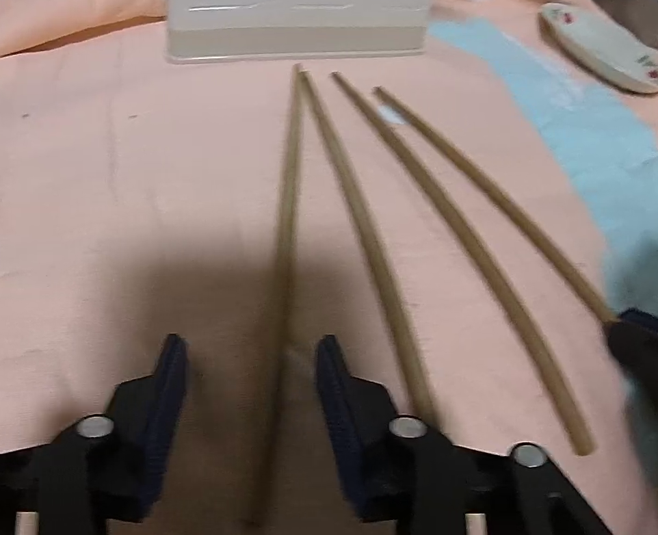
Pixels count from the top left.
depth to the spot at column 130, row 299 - 5.3in.
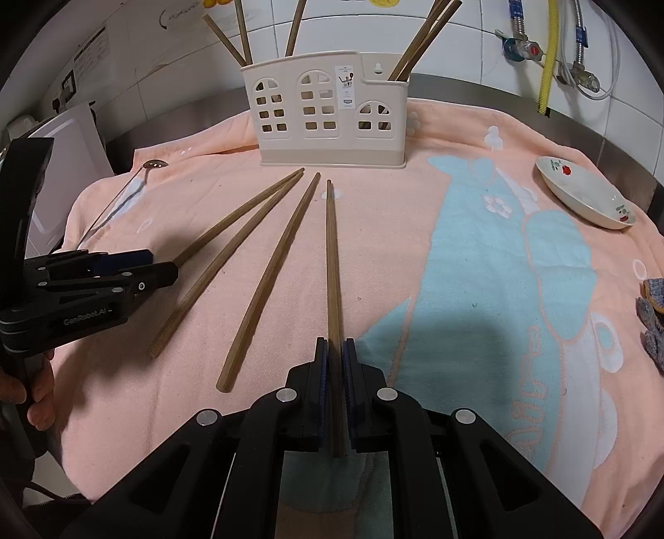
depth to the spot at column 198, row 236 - 8.3in.
